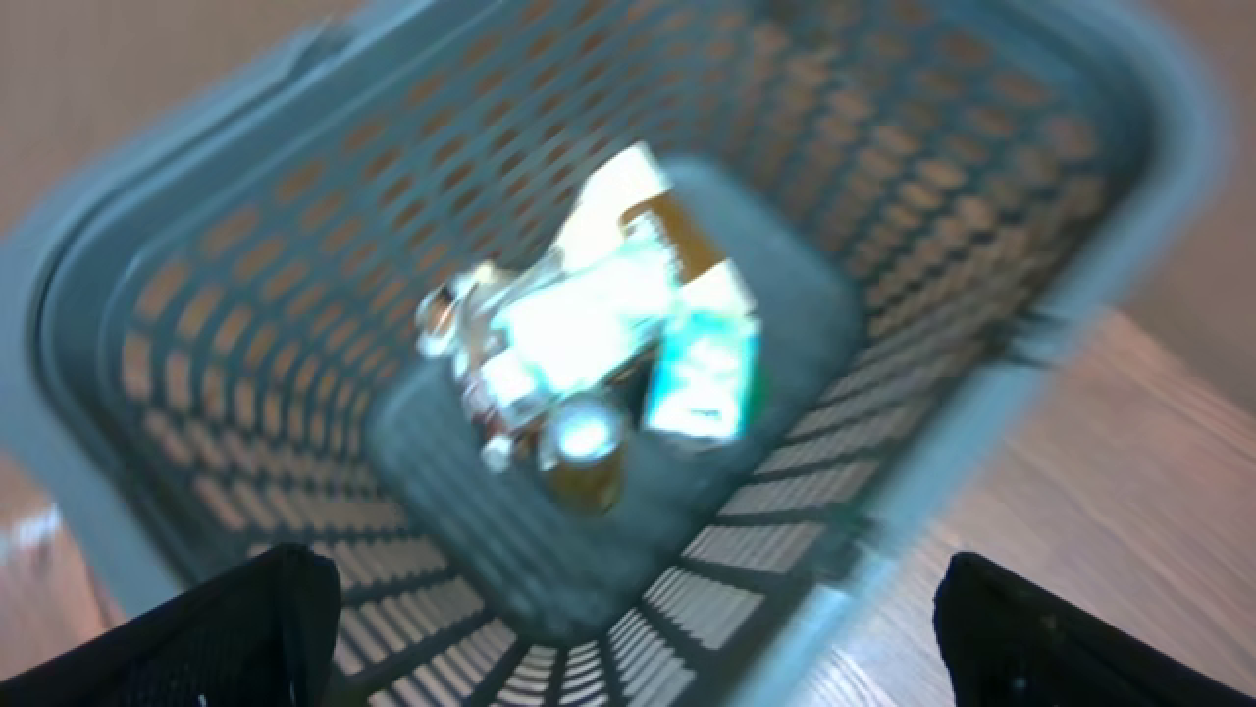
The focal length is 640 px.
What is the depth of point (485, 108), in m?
0.343
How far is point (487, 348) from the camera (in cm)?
43.0
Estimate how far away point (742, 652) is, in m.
0.205
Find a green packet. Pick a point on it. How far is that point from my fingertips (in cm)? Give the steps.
Where the fingertips would meet: at (623, 581), depth ≈ 9.5 cm
Green packet: at (699, 395), depth ≈ 35.8 cm
Forward = object depth - fingertip depth = 35.8 - 9.5 = 26.3 cm
Right of the fingertips ≈ 4.0 cm
Down from the fingertips ≈ -1.1 cm
Distance = √(forward² + right² + down²) = √(26.3² + 4.0² + (-1.1)²) = 26.6 cm
